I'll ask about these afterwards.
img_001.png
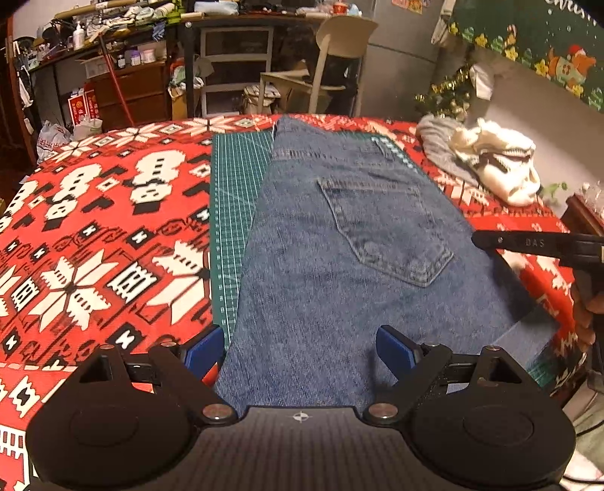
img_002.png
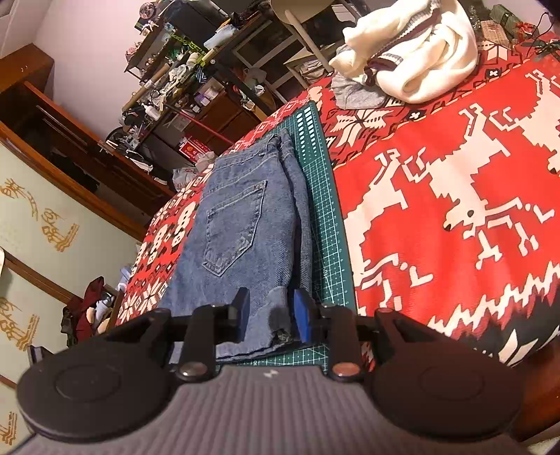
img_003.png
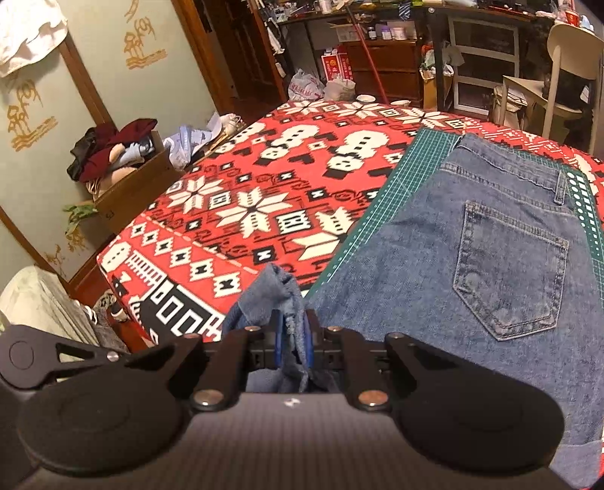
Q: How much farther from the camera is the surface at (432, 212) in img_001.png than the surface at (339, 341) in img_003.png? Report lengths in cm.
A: 18.0 centimetres
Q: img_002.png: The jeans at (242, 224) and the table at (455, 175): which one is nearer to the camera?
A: the table
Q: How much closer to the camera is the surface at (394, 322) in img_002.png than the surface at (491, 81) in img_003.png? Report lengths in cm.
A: 108.2 centimetres
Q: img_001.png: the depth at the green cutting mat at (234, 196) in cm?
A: 28.2 centimetres
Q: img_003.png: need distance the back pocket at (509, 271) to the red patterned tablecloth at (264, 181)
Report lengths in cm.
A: 32.3 centimetres
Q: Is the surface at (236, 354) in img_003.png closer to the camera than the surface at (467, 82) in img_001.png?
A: yes
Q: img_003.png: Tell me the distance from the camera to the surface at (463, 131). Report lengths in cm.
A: 37.0 centimetres
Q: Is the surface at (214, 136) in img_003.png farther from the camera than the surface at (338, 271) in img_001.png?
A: yes
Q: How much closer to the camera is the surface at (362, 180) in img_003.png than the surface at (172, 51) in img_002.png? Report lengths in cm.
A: 126.2 centimetres
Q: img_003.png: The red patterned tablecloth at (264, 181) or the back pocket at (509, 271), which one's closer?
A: the back pocket
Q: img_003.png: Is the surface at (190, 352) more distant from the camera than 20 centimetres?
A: no
